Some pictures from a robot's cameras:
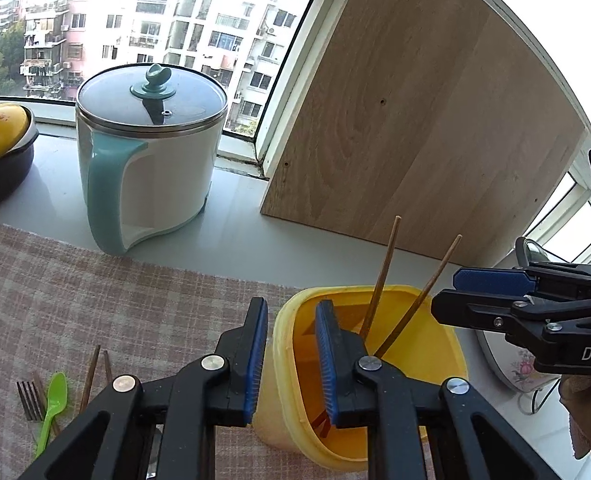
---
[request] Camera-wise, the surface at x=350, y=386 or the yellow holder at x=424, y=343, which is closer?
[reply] the surface at x=350, y=386
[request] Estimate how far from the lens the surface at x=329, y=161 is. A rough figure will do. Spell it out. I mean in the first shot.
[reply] thirty-six centimetres
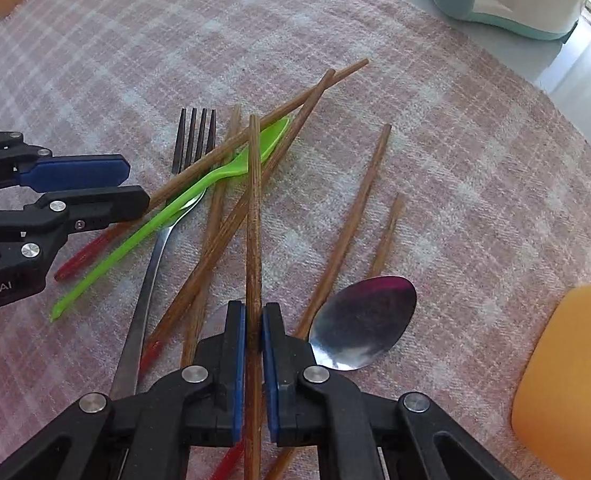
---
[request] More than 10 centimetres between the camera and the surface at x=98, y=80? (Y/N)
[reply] Y
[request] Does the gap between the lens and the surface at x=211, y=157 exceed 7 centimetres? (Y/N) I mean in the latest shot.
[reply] Y
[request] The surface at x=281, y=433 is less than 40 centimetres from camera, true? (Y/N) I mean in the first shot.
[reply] Y
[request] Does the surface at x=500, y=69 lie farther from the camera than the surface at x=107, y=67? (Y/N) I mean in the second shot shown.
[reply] N
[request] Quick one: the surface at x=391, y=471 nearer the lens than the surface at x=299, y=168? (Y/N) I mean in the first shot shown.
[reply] Y
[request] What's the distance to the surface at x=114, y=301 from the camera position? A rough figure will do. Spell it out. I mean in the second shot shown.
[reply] fourteen centimetres
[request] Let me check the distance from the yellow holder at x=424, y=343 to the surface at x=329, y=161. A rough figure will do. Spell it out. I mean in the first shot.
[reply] twenty-five centimetres
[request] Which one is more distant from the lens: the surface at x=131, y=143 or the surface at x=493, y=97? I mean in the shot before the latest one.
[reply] the surface at x=493, y=97
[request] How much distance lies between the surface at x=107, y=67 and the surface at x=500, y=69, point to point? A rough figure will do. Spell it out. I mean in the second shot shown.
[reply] twenty-five centimetres
